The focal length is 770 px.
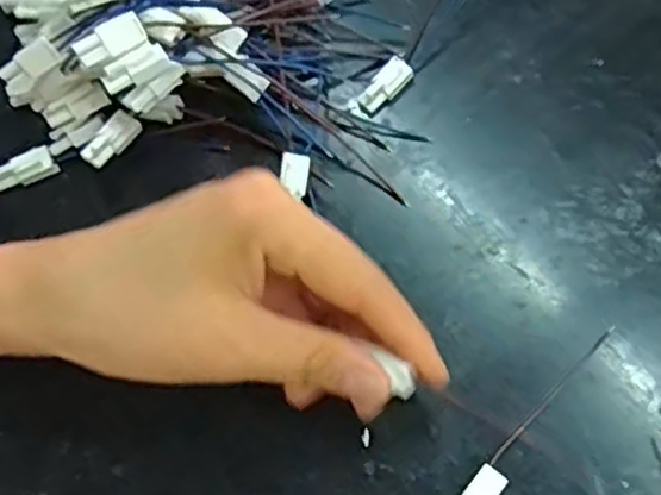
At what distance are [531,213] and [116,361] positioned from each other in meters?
0.17

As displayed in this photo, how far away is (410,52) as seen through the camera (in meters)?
0.34

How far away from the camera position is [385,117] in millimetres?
332

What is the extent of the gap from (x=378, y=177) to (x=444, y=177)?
0.090ft

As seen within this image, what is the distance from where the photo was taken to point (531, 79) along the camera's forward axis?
329mm

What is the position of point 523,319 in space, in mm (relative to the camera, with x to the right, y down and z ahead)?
(76, 28, 294)

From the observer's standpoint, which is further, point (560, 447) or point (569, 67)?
point (569, 67)

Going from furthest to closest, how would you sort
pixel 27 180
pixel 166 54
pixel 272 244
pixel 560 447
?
pixel 27 180
pixel 166 54
pixel 560 447
pixel 272 244

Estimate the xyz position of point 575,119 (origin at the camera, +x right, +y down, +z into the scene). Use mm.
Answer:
(103, -53, 319)

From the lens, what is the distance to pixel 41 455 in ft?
1.01

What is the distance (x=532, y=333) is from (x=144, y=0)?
191 millimetres

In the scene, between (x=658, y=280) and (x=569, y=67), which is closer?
(x=658, y=280)

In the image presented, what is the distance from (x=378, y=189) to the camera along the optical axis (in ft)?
1.05

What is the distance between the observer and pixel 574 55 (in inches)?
12.97

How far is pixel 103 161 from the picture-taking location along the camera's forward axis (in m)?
0.32

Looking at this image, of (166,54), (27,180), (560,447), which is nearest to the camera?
(560,447)

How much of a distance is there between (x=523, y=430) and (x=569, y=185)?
0.335 ft

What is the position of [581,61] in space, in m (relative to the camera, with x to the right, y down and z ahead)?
(0.108, -0.079, 0.328)

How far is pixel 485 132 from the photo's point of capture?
324 mm

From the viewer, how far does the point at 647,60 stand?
0.33 metres

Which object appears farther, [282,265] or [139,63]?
[139,63]

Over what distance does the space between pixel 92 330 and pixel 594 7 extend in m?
0.25
